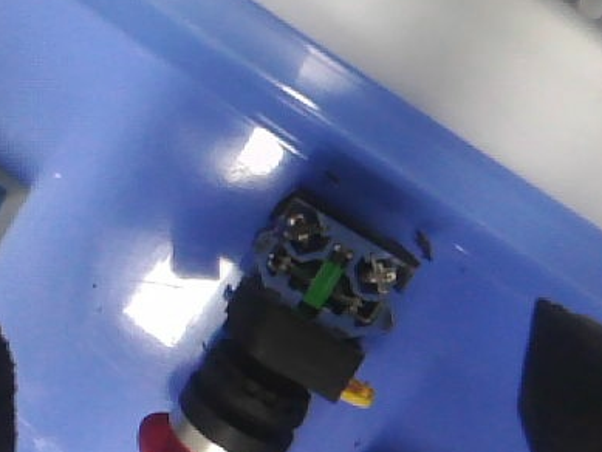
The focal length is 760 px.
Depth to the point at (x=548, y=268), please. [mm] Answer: 188
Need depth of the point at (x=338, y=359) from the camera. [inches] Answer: 6.8
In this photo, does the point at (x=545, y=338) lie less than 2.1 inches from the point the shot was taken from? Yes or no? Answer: No
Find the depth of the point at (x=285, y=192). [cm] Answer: 19.3
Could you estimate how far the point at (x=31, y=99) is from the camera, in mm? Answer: 192
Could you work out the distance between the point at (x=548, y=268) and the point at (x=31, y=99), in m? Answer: 0.136
